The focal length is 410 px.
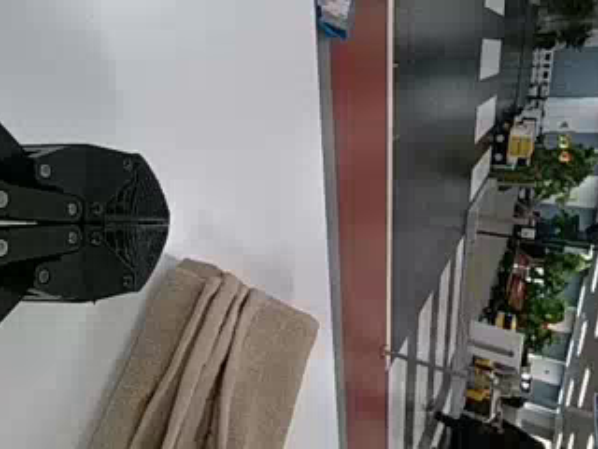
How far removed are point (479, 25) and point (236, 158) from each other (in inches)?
244.09

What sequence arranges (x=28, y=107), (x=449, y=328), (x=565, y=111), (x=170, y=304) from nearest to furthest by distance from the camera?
(x=28, y=107) → (x=170, y=304) → (x=449, y=328) → (x=565, y=111)

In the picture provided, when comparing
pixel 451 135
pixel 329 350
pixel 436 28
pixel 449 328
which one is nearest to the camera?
pixel 329 350

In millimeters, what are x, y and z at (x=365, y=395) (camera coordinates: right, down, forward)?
(545, 1405, 3314)

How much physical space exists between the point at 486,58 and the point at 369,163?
4753mm

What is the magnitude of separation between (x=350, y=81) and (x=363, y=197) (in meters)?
0.770

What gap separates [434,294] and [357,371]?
244.8cm

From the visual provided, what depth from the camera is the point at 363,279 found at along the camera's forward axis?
2.933m

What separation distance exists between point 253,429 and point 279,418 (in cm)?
3.3

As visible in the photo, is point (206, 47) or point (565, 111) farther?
point (565, 111)

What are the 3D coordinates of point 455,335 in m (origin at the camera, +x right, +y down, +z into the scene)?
(2.655, 1.893, 6.846)

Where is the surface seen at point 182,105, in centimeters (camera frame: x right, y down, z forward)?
(-8.8, -9.0, 30.6)

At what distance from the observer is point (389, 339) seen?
3.696 metres

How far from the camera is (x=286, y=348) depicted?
386 mm

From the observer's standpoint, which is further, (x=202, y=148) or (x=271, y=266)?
(x=271, y=266)

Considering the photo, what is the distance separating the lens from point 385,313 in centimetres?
351.7

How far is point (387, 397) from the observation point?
3.921 m

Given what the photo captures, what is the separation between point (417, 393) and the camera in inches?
200.09

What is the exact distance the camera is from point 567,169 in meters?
7.871

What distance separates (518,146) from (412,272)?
17.384ft

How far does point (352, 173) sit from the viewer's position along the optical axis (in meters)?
2.522

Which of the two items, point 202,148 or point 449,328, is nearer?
point 202,148

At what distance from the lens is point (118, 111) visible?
0.263 m
